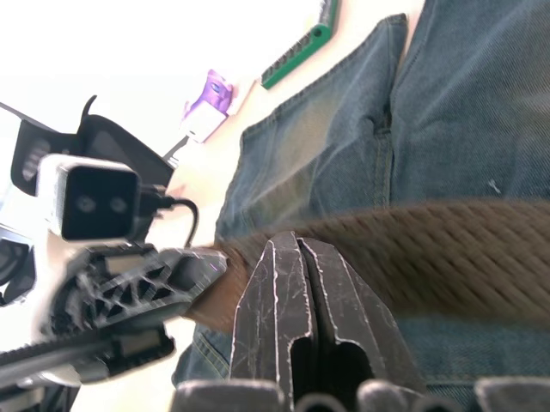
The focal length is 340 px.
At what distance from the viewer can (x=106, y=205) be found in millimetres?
188

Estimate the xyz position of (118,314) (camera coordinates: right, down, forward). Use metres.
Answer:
(-0.067, 0.047, 0.143)

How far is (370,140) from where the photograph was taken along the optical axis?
0.275 m

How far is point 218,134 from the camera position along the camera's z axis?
65.4cm

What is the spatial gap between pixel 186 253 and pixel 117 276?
0.047 m

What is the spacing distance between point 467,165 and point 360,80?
0.173 m

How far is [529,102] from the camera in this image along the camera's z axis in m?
0.186

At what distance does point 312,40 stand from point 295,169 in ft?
0.713

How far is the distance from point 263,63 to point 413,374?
2.100ft

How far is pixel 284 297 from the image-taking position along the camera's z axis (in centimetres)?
6.5

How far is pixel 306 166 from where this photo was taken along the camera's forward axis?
0.336 m

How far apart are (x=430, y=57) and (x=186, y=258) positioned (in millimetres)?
255

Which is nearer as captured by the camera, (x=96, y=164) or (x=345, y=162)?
(x=96, y=164)

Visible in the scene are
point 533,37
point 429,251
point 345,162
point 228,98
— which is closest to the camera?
point 429,251

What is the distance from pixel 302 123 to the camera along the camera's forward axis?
0.406 m

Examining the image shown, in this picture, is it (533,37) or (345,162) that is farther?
(345,162)

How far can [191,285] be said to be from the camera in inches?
5.20

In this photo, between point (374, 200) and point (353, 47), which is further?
point (353, 47)

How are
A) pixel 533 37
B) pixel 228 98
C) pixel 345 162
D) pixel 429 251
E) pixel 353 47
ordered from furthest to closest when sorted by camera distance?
pixel 228 98, pixel 353 47, pixel 345 162, pixel 533 37, pixel 429 251

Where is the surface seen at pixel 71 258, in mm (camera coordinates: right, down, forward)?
(-105, 28, 173)

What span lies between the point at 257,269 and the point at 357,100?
284mm

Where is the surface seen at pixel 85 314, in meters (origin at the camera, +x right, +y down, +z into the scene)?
(-0.085, 0.049, 0.151)

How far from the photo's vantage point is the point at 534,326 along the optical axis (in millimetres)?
94
